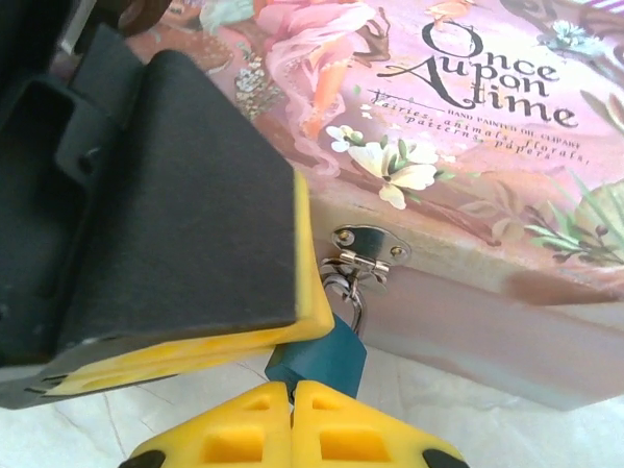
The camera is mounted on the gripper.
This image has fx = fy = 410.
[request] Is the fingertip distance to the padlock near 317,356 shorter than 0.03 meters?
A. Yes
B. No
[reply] A
